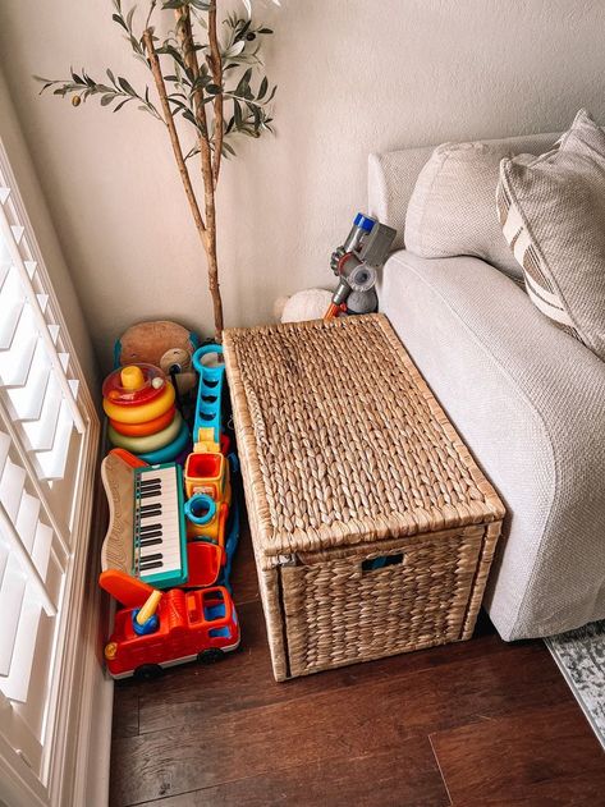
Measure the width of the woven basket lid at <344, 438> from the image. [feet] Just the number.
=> 1.8
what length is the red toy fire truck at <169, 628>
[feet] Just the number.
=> 1.0
